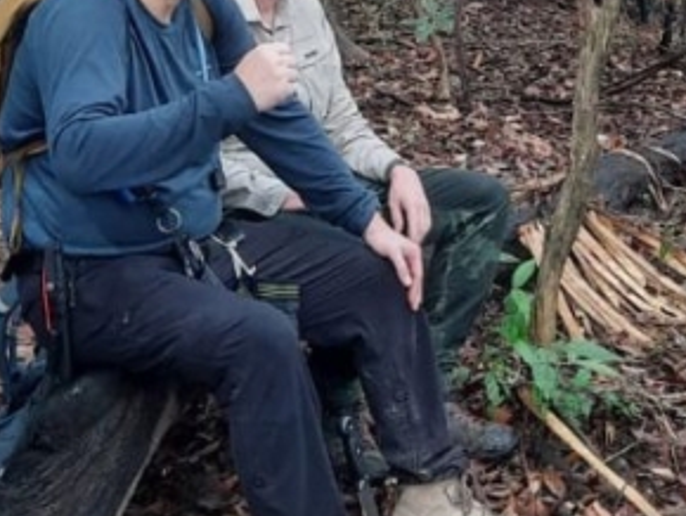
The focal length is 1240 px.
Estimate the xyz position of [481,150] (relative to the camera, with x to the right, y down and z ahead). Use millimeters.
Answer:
(749, -582, 6713)

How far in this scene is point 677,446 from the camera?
3.88 meters

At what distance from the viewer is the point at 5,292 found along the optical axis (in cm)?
329

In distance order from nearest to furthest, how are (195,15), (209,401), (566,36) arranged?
(195,15) < (209,401) < (566,36)

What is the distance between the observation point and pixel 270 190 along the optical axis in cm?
367

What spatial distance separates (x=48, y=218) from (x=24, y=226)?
0.30ft

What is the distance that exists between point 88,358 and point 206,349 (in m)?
0.37

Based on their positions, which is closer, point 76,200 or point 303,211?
point 76,200

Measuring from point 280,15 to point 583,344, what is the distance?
1.41 meters

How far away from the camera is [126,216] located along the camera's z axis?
121 inches

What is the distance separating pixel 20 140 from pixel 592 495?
187cm

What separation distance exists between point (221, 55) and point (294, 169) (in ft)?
1.21

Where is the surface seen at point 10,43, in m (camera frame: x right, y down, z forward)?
(-0.79, -0.52, 3.11)

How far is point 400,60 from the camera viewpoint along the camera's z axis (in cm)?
825

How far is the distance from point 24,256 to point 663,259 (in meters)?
2.72

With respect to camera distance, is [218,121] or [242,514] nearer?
[218,121]

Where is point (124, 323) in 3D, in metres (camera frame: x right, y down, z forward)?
(-0.50, 0.15, 3.04)

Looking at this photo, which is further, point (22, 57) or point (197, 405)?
point (197, 405)

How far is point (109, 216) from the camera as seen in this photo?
3070 mm

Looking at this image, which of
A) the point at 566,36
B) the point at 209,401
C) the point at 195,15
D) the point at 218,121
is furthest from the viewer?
the point at 566,36

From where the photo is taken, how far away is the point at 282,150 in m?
3.46

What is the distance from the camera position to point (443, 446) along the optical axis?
11.1 feet

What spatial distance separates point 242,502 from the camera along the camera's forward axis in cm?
362
